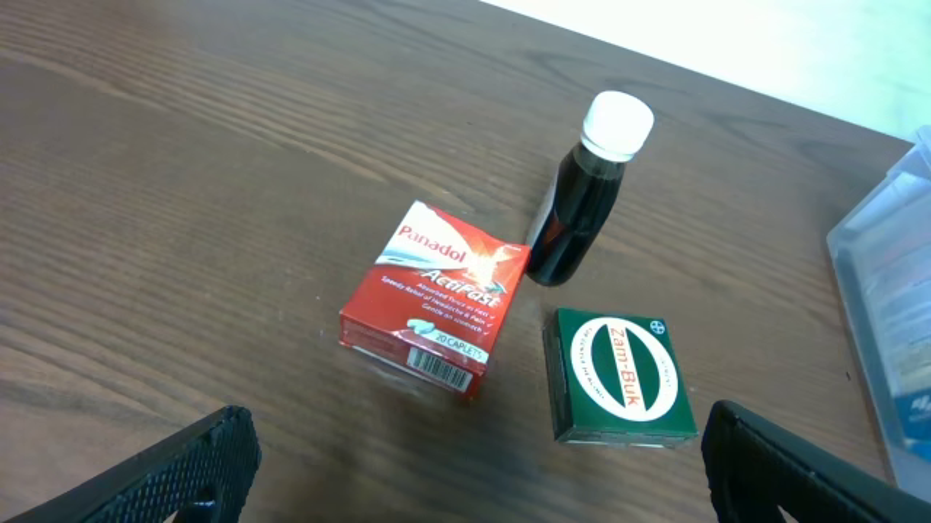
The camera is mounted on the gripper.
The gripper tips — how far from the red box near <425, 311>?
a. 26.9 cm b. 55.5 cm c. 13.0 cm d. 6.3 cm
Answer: c
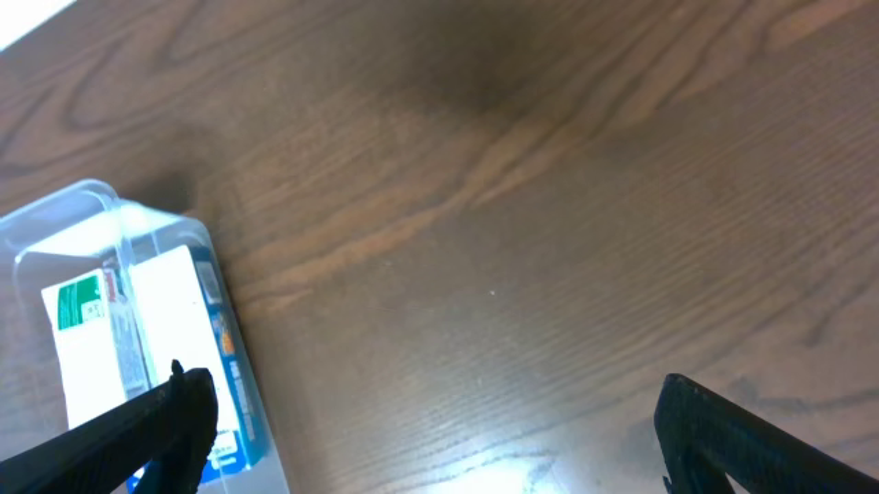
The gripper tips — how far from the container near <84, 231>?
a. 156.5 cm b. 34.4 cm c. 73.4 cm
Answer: b
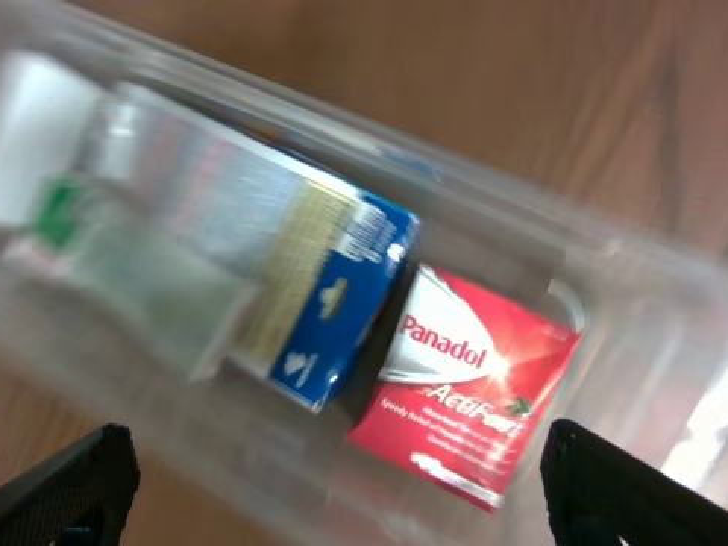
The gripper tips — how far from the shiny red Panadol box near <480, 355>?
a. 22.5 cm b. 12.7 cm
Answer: b
